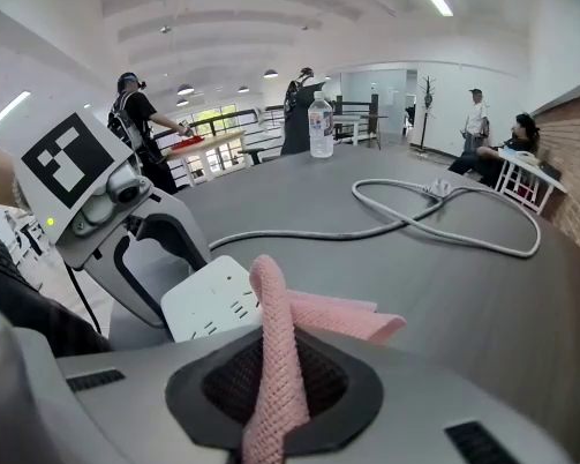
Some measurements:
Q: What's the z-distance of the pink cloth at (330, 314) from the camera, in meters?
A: 0.111
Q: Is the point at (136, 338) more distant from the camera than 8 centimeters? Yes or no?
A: yes
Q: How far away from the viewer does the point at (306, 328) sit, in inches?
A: 3.5
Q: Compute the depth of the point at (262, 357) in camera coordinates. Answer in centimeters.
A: 7.7
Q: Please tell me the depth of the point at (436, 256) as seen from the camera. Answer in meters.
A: 0.180
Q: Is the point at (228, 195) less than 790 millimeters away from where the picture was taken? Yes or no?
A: yes
